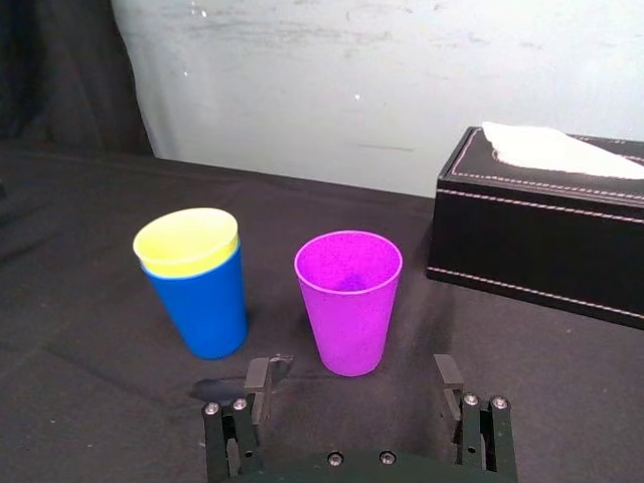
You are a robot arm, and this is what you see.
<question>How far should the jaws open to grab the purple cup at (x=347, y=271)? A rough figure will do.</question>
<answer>About 53 millimetres.</answer>
